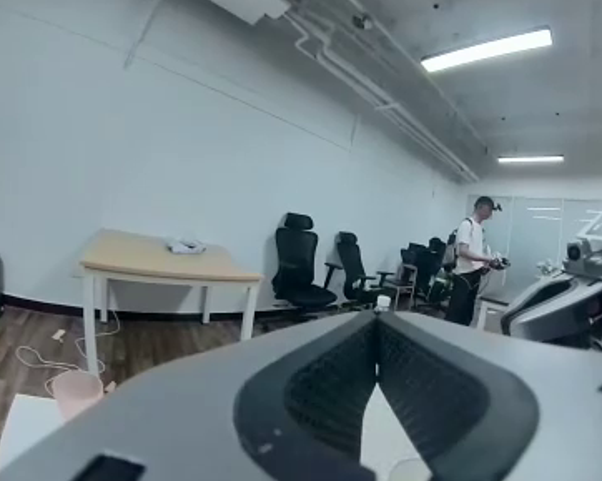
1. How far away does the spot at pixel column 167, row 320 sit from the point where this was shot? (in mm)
2318 mm
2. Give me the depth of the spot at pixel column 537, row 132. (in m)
3.270 m
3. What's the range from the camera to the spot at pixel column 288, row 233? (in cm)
272.8 cm
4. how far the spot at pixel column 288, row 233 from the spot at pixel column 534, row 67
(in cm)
391.4 cm
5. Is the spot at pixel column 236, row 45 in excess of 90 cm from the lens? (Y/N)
Y
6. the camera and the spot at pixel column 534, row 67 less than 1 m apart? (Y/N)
N
